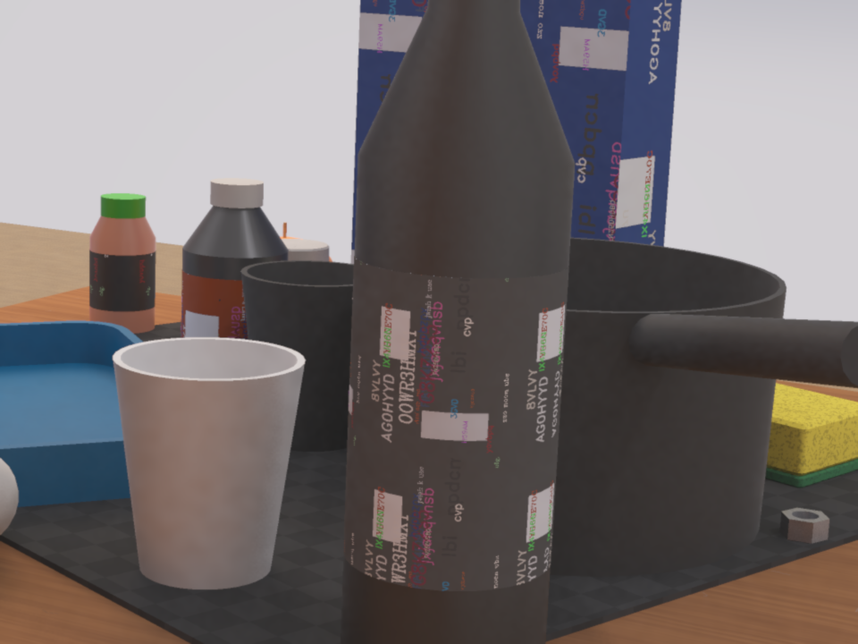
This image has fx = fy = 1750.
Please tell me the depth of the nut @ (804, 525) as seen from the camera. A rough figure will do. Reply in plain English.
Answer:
799 millimetres or so.
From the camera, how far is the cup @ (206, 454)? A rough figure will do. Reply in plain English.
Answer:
I'd estimate 689 millimetres.
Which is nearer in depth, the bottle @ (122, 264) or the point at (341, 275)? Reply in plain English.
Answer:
The point at (341, 275) sits closer.
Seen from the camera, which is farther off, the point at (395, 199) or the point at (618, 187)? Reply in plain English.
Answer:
The point at (618, 187) is further.
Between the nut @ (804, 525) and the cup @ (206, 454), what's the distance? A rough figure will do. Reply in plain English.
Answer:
Close to 284 millimetres.
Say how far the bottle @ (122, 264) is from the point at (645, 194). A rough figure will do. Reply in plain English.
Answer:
Close to 359 millimetres.
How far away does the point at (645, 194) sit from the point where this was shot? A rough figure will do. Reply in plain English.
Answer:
That's 1020 millimetres.
